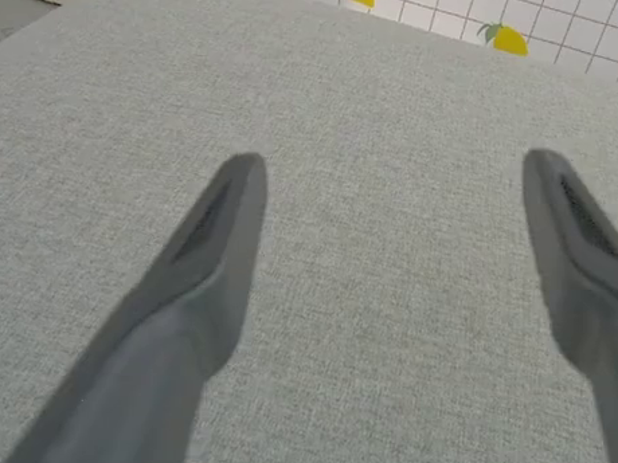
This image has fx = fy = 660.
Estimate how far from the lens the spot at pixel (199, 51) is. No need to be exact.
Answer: 0.40 meters
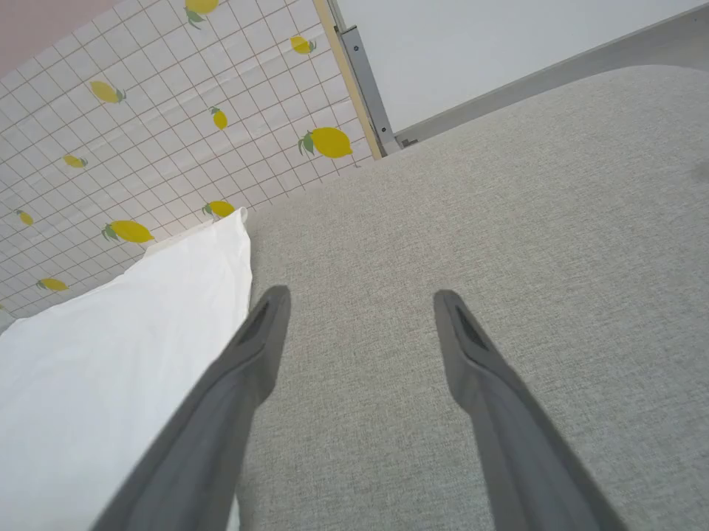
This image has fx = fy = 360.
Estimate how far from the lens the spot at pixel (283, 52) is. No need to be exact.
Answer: 0.74 meters
